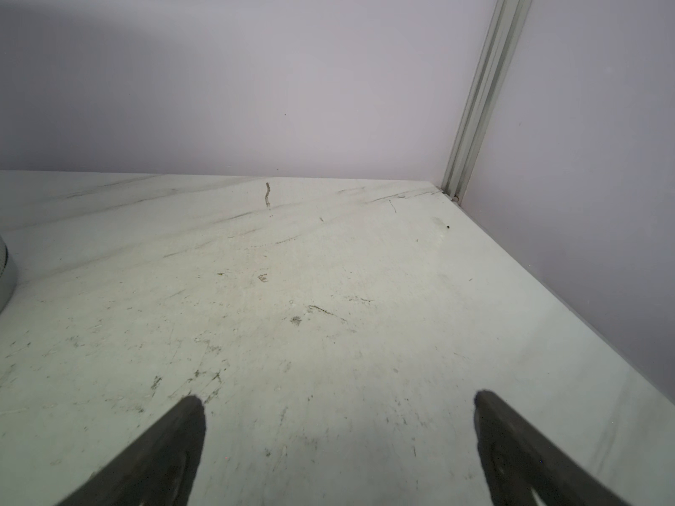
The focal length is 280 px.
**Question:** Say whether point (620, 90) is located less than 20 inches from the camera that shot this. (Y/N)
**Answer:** Y

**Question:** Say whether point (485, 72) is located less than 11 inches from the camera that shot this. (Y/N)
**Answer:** N

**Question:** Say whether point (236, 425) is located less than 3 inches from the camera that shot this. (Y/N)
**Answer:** N

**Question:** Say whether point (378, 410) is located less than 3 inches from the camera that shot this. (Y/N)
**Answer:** N

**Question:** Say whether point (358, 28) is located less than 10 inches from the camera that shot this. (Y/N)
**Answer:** N

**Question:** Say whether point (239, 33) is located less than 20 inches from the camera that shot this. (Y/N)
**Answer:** Y

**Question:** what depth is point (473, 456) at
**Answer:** Approx. 6.5 inches

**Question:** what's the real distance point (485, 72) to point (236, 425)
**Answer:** Approx. 20.2 inches

